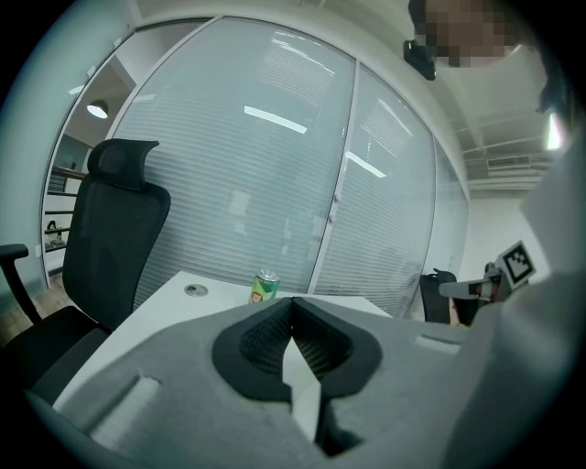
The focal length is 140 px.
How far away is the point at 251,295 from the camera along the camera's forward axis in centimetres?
32.5

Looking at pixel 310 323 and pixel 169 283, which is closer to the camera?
pixel 310 323

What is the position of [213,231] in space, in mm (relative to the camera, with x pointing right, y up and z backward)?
(-293, 8, -466)

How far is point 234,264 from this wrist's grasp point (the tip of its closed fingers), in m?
0.459

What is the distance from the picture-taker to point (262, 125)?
0.467 m

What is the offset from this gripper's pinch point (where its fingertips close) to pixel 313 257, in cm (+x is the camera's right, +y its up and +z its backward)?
(7.9, -5.3, -48.0)

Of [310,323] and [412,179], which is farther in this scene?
[412,179]

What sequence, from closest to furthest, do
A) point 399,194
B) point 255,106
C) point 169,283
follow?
point 169,283 → point 255,106 → point 399,194

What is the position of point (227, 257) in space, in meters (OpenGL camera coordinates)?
(-0.250, -0.093, -0.490)

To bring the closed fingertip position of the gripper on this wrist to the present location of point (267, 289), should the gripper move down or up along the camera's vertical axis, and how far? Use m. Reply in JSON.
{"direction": "down", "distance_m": 0.082}

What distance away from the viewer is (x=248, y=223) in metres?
0.500

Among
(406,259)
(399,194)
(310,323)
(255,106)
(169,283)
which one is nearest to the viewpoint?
(310,323)

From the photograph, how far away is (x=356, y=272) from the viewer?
2.215ft

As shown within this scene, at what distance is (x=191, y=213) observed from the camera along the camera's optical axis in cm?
43.5

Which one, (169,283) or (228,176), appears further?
(228,176)

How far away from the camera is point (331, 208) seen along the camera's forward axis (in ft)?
1.893

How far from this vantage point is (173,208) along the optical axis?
1.351 feet

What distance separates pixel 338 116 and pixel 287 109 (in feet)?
0.864

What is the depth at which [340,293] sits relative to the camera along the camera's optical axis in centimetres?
65.8

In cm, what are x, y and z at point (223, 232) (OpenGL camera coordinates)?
(-25.7, 0.4, -47.7)

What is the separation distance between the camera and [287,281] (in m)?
0.570

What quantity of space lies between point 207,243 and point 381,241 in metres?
0.856

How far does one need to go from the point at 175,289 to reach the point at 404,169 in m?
1.292

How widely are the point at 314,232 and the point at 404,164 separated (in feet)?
2.702

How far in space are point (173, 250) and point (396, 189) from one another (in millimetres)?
1183

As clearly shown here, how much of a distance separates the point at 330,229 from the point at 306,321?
0.524 m

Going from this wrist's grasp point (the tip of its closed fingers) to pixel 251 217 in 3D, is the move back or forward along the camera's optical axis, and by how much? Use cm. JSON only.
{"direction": "forward", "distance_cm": 39.1}
